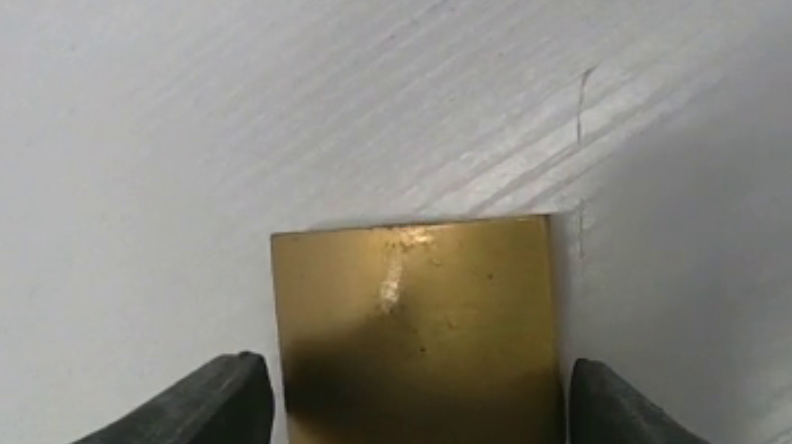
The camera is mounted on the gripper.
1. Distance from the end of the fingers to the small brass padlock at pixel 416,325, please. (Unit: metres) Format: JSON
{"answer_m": 0.008}
